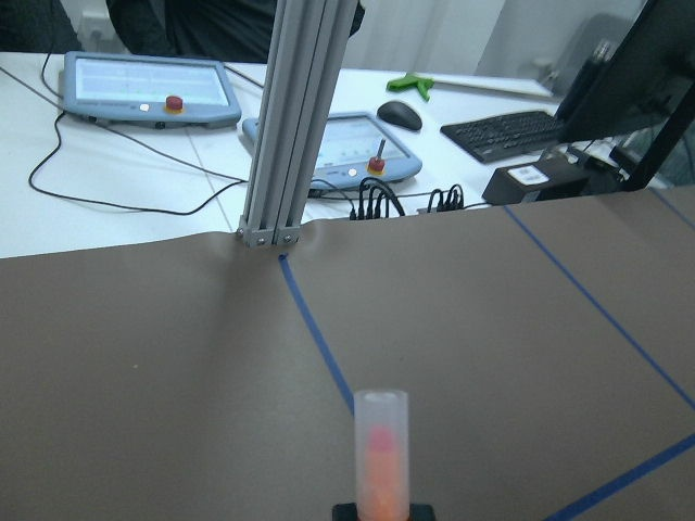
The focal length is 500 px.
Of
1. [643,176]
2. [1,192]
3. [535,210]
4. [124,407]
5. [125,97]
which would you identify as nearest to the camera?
[124,407]

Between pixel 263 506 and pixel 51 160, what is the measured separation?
0.648 metres

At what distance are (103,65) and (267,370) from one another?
0.778 meters

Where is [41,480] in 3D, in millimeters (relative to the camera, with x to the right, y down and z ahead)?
(-215, 153, 352)

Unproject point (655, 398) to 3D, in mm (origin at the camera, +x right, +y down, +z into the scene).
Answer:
(351, 156, 573)

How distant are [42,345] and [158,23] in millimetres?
1110

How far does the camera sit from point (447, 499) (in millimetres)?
420

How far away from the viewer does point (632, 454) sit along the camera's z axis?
0.507m

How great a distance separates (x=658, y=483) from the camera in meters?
0.489

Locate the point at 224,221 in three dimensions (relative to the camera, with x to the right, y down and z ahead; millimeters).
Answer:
(-187, -62, 766)

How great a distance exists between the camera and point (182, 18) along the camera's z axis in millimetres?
1290

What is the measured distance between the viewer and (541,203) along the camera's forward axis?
2.765 ft

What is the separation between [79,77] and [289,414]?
78.4cm

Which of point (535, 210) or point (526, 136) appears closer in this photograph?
point (535, 210)

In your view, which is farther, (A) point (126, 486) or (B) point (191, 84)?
(B) point (191, 84)

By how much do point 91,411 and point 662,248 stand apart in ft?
2.842

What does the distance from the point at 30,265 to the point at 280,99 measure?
0.945ft

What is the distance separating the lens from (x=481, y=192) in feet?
3.387

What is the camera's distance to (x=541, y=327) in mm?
614

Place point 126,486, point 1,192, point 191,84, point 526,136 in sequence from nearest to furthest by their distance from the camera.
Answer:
point 126,486 < point 1,192 < point 191,84 < point 526,136

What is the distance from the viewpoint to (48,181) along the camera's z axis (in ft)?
2.406

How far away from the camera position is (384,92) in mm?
1270

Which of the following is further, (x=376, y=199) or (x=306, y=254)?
(x=376, y=199)
